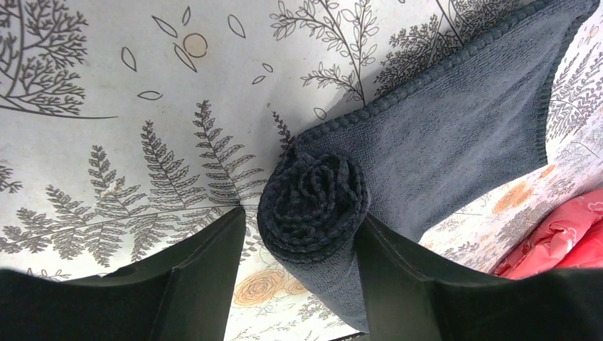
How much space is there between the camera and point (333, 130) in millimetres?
133

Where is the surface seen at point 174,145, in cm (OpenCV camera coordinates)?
(-4.7, -1.0, 11.1)

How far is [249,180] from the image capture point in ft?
0.457

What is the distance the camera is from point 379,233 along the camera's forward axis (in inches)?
4.20

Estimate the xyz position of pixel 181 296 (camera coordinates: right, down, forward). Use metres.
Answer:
(-0.030, 0.030, 0.074)

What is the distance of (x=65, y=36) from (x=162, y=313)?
0.074 meters

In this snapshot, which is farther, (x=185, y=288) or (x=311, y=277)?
(x=311, y=277)

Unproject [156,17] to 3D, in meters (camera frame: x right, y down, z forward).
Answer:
(-0.041, -0.043, 0.085)

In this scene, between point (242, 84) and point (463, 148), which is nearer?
point (242, 84)

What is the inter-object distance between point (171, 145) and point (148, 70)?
0.028m

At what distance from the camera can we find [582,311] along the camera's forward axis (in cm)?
3.2

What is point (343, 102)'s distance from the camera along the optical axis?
13.6 cm

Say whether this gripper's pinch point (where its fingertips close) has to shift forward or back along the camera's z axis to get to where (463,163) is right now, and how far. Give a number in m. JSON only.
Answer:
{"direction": "forward", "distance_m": 0.052}

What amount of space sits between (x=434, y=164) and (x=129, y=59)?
0.166m

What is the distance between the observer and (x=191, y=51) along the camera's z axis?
0.094m

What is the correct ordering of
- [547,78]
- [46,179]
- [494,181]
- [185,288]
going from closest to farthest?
[185,288]
[46,179]
[547,78]
[494,181]

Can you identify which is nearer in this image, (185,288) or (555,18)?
(185,288)

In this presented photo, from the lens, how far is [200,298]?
0.087 metres

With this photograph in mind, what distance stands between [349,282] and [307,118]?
3.35 inches

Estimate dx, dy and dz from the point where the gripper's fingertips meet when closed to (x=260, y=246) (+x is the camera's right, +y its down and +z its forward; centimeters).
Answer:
(-2.1, 2.2, 2.5)

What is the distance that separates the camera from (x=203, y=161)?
0.397 ft

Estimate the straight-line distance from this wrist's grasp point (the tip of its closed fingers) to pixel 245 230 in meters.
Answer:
0.028

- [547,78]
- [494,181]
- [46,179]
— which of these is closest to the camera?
[46,179]

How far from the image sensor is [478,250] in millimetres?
414

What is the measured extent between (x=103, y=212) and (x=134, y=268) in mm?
51

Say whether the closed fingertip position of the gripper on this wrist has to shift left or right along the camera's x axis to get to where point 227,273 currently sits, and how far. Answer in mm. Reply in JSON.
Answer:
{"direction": "left", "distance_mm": 27}

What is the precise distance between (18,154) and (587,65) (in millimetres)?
332
